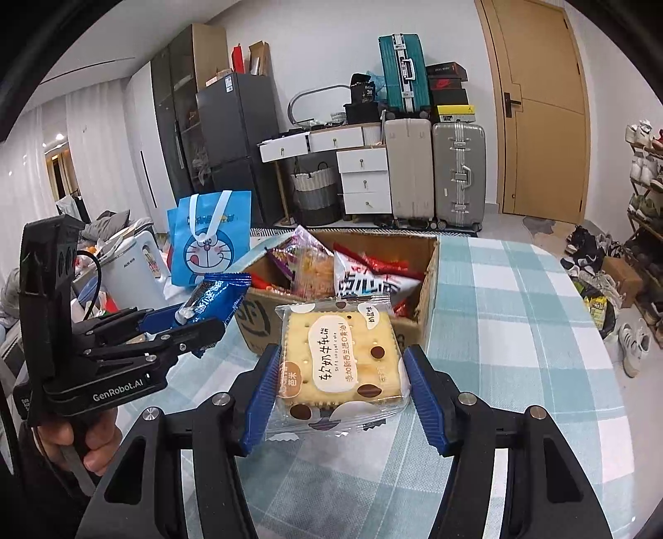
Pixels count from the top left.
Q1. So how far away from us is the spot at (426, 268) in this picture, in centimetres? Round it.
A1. 29 cm

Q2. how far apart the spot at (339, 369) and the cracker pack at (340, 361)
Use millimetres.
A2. 4 mm

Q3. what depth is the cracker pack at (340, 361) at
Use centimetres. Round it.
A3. 11 cm

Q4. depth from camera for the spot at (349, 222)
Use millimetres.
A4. 2021 mm

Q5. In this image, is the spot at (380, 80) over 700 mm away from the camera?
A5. yep

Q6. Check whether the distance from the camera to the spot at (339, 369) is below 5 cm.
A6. nope

